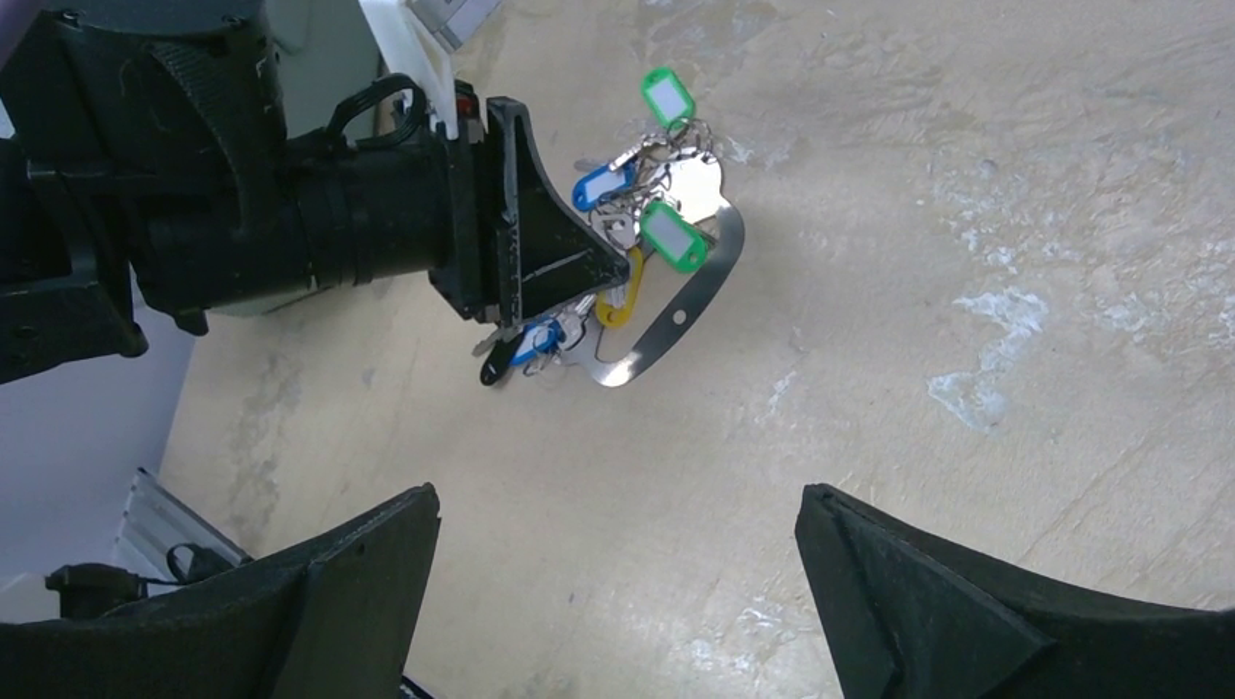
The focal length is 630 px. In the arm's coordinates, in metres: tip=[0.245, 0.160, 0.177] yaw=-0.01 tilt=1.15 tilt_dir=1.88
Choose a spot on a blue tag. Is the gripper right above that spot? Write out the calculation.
Blue tag: pixel (606, 181)
Going straight down, the gripper lands at: (839, 533)
Error right in the image ≈ -0.112 m
Error up in the image ≈ 0.211 m
Image right, in the arm's axes = (cos(yaw), sin(yaw)) = (cos(-0.01), sin(-0.01)) = (1.000, -0.010)
Image up, in the arm's axes = (-sin(yaw), cos(yaw)) = (0.010, 1.000)
Move = error right * image right + error up * image up = -0.112 * (1.000, -0.010) + 0.211 * (0.010, 1.000) = (-0.110, 0.212) m
New position = tip + move = (0.245, 0.160) + (-0.110, 0.212) = (0.135, 0.372) m
Length of the move = sqrt((-0.110)^2 + 0.212^2) = 0.239 m
Lined up (within 0.02 m)? 0.239 >= 0.02, so no
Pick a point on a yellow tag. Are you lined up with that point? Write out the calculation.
Yellow tag: pixel (610, 316)
Going straight down, the gripper lands at: (839, 533)
Error right in the image ≈ -0.115 m
Error up in the image ≈ 0.126 m
Image right, in the arm's axes = (cos(yaw), sin(yaw)) = (cos(-0.01), sin(-0.01)) = (1.000, -0.010)
Image up, in the arm's axes = (-sin(yaw), cos(yaw)) = (0.010, 1.000)
Move = error right * image right + error up * image up = -0.115 * (1.000, -0.010) + 0.126 * (0.010, 1.000) = (-0.114, 0.127) m
New position = tip + move = (0.245, 0.160) + (-0.114, 0.127) = (0.131, 0.287) m
Length of the move = sqrt((-0.114)^2 + 0.127^2) = 0.171 m
Lined up (within 0.02 m)? 0.171 >= 0.02, so no
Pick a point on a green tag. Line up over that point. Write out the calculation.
Green tag: pixel (666, 95)
Going straight down, the gripper lands at: (839, 533)
Error right in the image ≈ -0.064 m
Error up in the image ≈ 0.248 m
Image right, in the arm's axes = (cos(yaw), sin(yaw)) = (cos(-0.01), sin(-0.01)) = (1.000, -0.010)
Image up, in the arm's axes = (-sin(yaw), cos(yaw)) = (0.010, 1.000)
Move = error right * image right + error up * image up = -0.064 * (1.000, -0.010) + 0.248 * (0.010, 1.000) = (-0.062, 0.249) m
New position = tip + move = (0.245, 0.160) + (-0.062, 0.249) = (0.183, 0.409) m
Length of the move = sqrt((-0.062)^2 + 0.249^2) = 0.257 m
Lined up to begin with (within 0.02 m)? 0.257 >= 0.02, so no
